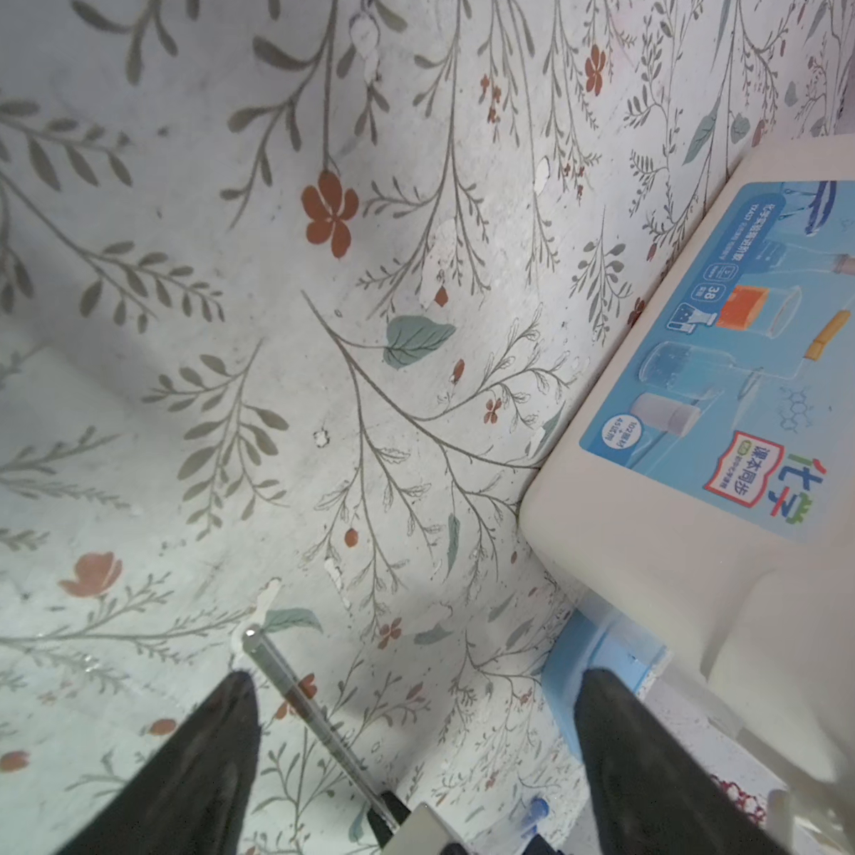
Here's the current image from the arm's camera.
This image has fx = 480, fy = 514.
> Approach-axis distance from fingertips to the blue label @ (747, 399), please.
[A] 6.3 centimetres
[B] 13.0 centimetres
B
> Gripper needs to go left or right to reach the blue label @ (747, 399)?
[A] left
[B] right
B
